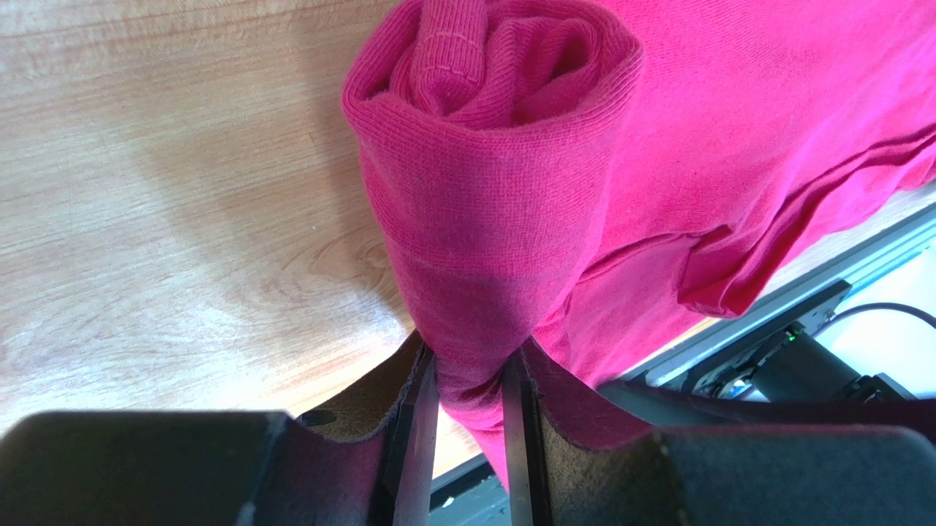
- Is the pink cloth at (722, 152) less than 2.9 inches from where the fingers end? Answer yes or no.
= No
